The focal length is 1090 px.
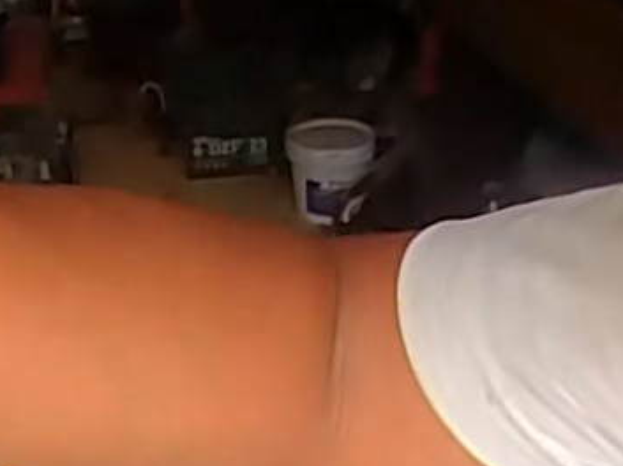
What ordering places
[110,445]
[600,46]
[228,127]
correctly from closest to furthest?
1. [110,445]
2. [600,46]
3. [228,127]

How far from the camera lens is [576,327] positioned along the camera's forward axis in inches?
11.27

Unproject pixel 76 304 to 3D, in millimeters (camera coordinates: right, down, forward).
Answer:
(-57, 17, 265)

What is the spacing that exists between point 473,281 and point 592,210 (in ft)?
0.124

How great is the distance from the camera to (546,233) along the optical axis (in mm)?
304

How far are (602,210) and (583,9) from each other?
75.6 cm

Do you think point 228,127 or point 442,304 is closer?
point 442,304

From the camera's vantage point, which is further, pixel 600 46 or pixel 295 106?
pixel 295 106

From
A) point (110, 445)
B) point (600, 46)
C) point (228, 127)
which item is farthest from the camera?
point (228, 127)

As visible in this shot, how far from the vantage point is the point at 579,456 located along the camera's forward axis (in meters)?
0.299

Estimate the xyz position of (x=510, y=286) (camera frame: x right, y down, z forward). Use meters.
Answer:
(0.054, 0.015, 0.297)

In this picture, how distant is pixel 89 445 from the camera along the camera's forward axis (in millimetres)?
287

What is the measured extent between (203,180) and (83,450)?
1759 millimetres

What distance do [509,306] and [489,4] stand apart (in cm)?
88.0

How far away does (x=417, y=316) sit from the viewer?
0.308 meters

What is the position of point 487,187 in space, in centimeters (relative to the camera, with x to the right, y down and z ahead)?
(23.0, -5.8, 142.8)

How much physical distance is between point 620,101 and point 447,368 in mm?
811

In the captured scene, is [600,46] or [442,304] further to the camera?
[600,46]

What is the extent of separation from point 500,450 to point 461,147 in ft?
3.725

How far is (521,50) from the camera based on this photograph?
3.673 ft

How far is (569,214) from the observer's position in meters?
0.307

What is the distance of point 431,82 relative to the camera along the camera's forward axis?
1.414 meters

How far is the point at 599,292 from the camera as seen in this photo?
28.6 cm
